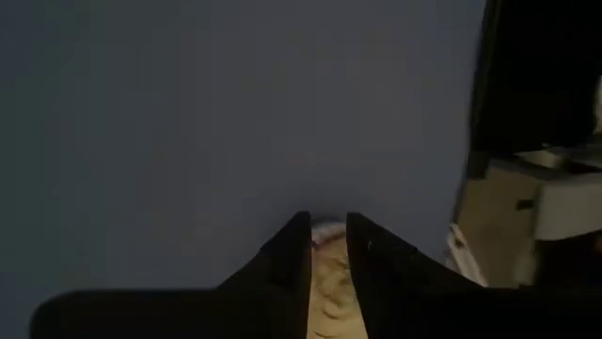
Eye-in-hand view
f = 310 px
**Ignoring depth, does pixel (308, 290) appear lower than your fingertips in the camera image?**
Yes.

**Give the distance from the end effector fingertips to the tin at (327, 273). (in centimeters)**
Looks like 8.4 centimeters.

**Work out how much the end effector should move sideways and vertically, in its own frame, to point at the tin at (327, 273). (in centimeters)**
It's 0.4 centimeters to the right and 6.4 centimeters down in the gripper's frame.

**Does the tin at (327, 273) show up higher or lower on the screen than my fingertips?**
In the image, the tin at (327, 273) appears lower than the fingertips.

